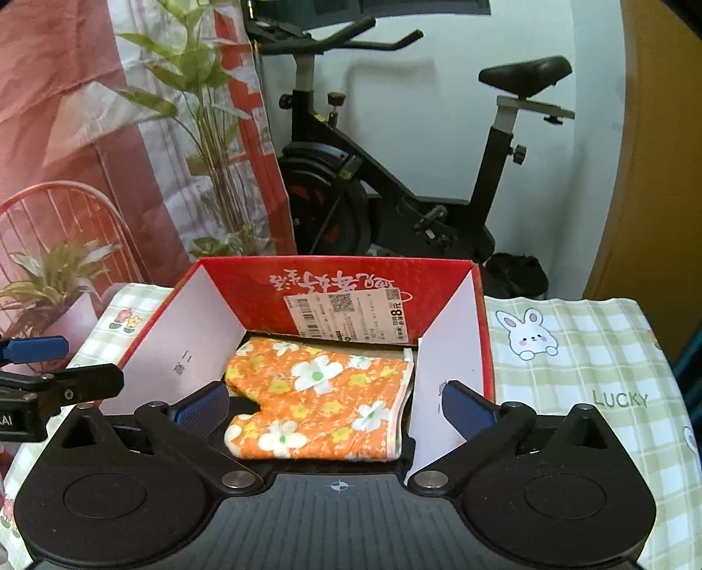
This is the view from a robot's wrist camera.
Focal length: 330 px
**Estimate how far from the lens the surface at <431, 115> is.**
Approx. 94.9 centimeters.

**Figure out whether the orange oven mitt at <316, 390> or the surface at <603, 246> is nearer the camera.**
The orange oven mitt at <316, 390>.

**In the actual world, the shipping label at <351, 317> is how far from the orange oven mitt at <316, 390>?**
Approx. 8.9 centimeters.

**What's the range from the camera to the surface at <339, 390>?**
Approx. 31.7 centimeters.

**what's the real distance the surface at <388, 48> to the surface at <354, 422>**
Approx. 107.6 centimeters.

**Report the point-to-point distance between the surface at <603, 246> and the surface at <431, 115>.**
Approx. 74.9 centimeters.

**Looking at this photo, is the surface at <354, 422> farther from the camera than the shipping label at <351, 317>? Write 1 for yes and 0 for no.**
0

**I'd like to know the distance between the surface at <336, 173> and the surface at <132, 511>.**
Approx. 101.5 centimeters.

